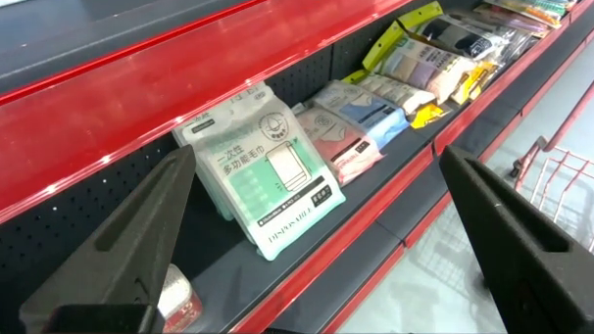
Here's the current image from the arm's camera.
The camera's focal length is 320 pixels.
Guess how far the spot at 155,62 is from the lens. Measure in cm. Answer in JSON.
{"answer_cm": 14.9}

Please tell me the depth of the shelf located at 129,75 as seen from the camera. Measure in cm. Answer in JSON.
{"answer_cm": 14.5}

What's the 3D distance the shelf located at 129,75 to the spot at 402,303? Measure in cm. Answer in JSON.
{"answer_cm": 100.4}

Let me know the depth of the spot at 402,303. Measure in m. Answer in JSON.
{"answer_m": 0.955}

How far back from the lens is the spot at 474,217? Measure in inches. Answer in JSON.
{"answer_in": 4.2}

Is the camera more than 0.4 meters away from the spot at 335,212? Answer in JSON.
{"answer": true}

